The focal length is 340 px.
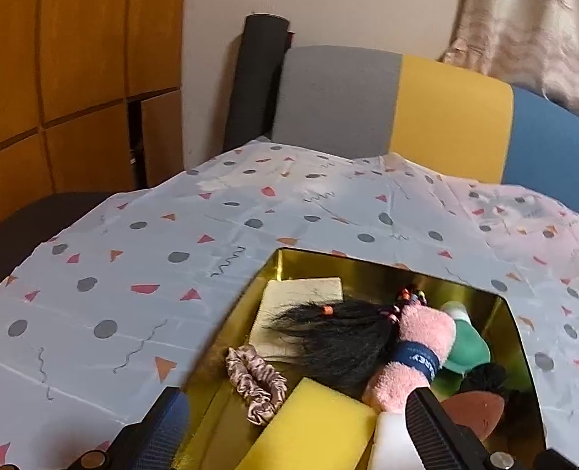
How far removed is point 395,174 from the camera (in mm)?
820

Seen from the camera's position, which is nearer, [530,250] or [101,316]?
[101,316]

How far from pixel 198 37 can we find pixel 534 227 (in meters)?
1.40

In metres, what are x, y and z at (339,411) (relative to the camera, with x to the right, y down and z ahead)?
(0.036, 0.126, 0.218)

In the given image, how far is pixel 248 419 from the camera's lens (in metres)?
0.23

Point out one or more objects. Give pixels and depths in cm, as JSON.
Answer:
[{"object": "pink scrunchie", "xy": [255, 381], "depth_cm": 27.4}, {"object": "yellow sponge", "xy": [305, 455], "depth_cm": 18.6}]

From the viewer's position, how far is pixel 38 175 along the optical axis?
2.348 feet

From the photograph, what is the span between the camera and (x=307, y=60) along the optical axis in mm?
1022

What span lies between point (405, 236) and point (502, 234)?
12.75 inches

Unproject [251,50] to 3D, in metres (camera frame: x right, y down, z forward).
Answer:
(-0.137, -0.678, 1.098)

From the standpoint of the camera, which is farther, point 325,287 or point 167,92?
point 167,92

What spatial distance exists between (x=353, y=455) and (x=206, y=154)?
147.5 cm

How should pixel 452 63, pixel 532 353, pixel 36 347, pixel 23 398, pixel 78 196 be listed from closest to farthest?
pixel 23 398
pixel 36 347
pixel 532 353
pixel 78 196
pixel 452 63

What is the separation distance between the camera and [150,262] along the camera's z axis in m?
0.43

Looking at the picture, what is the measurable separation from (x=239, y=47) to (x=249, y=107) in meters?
0.27

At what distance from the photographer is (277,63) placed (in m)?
1.10

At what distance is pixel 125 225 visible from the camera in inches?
20.98

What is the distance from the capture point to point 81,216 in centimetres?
57.3
